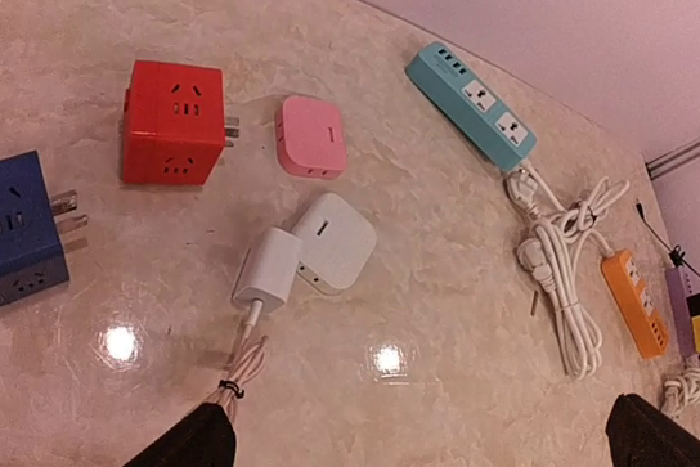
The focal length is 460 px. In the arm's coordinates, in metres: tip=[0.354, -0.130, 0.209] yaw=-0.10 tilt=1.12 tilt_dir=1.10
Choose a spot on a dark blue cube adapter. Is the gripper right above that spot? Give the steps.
Dark blue cube adapter: pixel (32, 255)
Where the gripper would land: (216, 429)
Gap right in the picture ≈ -0.119 m
Gap up in the picture ≈ 0.059 m
Picture right, in the arm's axes = (cos(yaw), sin(yaw)) = (cos(-0.10), sin(-0.10)) = (0.995, -0.100)
Picture up, in the arm's axes = (-sin(yaw), cos(yaw)) = (0.100, 0.995)
Move = gap right × picture right + gap up × picture up = -0.119 × (0.995, -0.100) + 0.059 × (0.100, 0.995) = (-0.113, 0.071) m
New position = tip + move = (0.354, -0.130) + (-0.113, 0.071) = (0.241, -0.059) m
Distance to move = √((-0.113)² + 0.071²) = 0.133 m
Lined up (within 0.02 m)? 0.133 ≥ 0.02, so no
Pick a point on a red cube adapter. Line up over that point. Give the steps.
Red cube adapter: pixel (175, 126)
Where the gripper would land: (216, 429)
Gap right in the picture ≈ -0.067 m
Gap up in the picture ≈ 0.154 m
Picture right, in the arm's axes = (cos(yaw), sin(yaw)) = (cos(-0.10), sin(-0.10)) = (0.995, -0.100)
Picture up, in the arm's axes = (-sin(yaw), cos(yaw)) = (0.100, 0.995)
Move = gap right × picture right + gap up × picture up = -0.067 × (0.995, -0.100) + 0.154 × (0.100, 0.995) = (-0.051, 0.160) m
New position = tip + move = (0.354, -0.130) + (-0.051, 0.160) = (0.303, 0.030) m
Distance to move = √((-0.051)² + 0.160²) = 0.168 m
Already lined up (within 0.02 m)? 0.168 ≥ 0.02, so no
